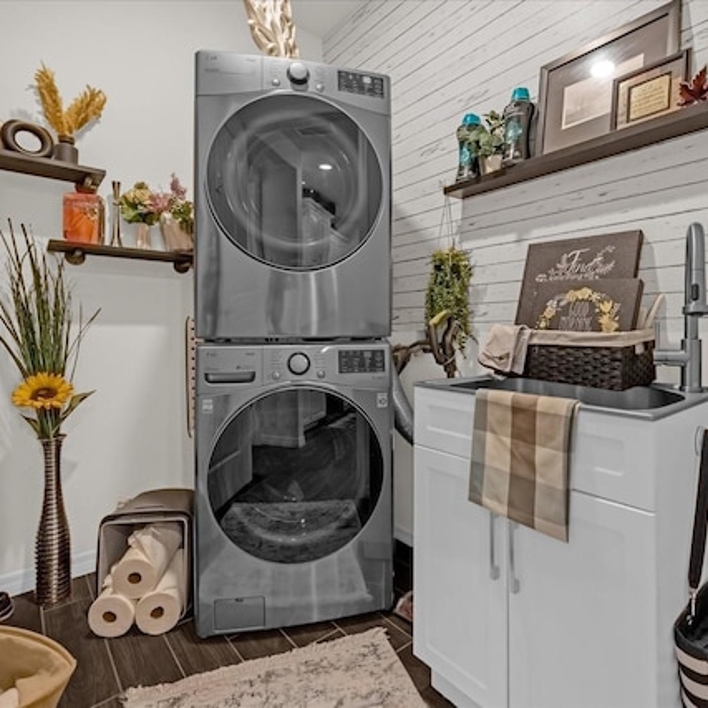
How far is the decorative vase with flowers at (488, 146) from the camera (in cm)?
186.8
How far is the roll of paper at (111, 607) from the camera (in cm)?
175.0
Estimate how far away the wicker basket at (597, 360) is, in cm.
136.3
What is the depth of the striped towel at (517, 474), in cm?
115.5
